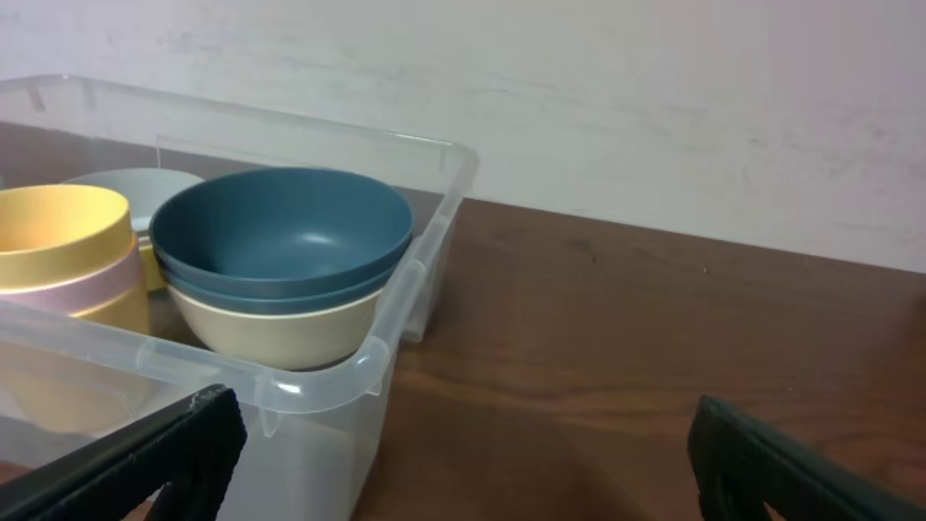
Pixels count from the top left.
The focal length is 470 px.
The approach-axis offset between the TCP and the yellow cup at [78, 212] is 15.8 cm.
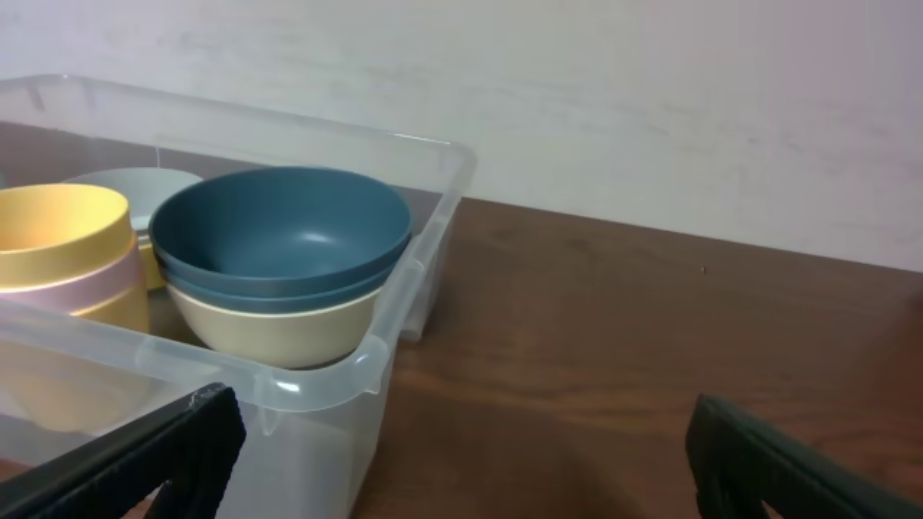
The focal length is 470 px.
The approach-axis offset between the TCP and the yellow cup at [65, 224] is 15.2 cm.
